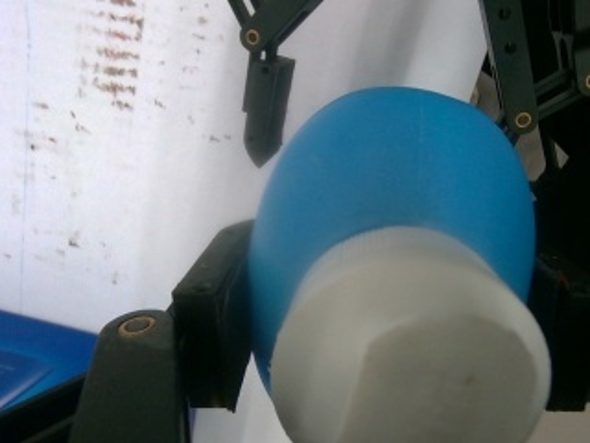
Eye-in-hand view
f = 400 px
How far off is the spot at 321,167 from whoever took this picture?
~3 in
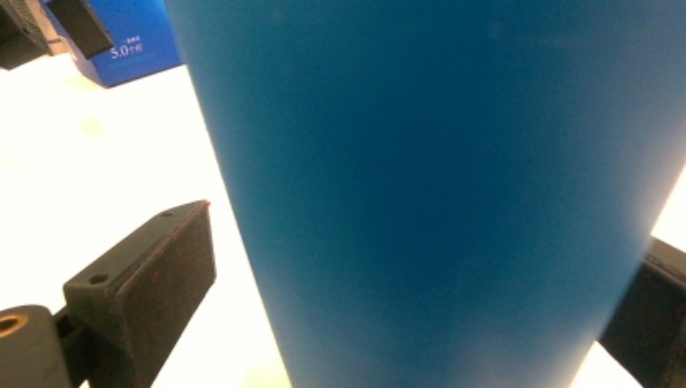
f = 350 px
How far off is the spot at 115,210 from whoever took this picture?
~10 in
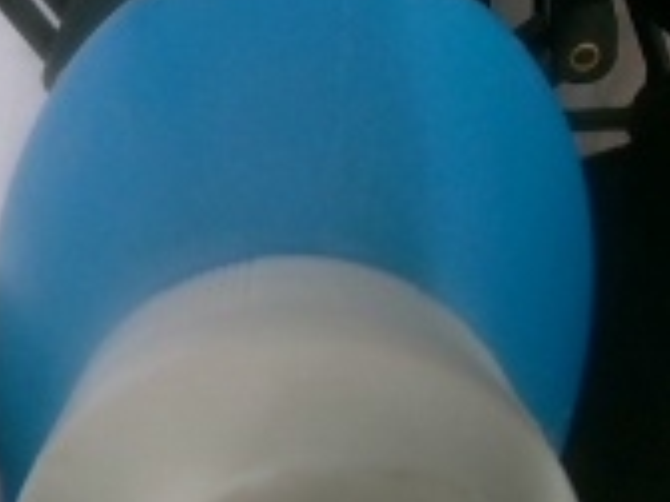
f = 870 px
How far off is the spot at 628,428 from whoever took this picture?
~18 in
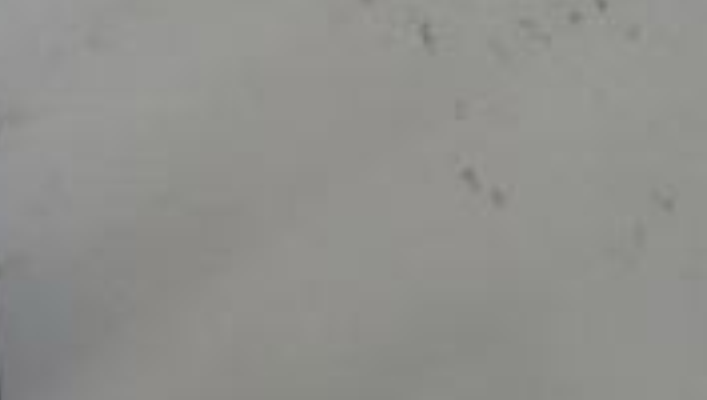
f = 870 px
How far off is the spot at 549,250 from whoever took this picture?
~12 in
